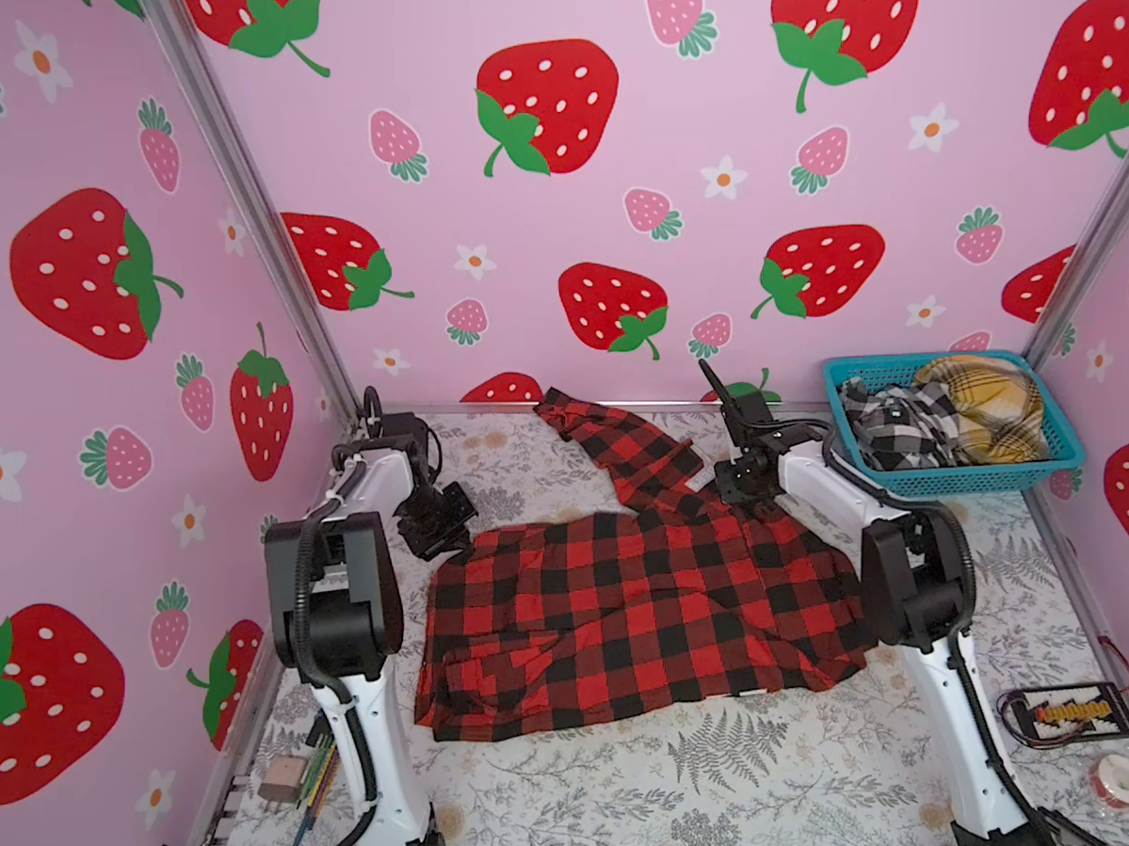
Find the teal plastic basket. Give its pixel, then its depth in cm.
(938, 419), 110.2 cm
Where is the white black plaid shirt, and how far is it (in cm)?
(905, 427), 106.3 cm
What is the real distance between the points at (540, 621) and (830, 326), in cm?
66.3
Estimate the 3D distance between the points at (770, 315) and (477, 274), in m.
0.473
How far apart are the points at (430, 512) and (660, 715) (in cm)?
39.4
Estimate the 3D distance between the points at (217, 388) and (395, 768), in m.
0.561
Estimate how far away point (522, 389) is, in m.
1.242
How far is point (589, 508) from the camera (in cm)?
110.3
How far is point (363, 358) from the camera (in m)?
1.187
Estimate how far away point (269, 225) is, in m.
0.959
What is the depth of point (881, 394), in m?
1.160
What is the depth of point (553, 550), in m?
1.029
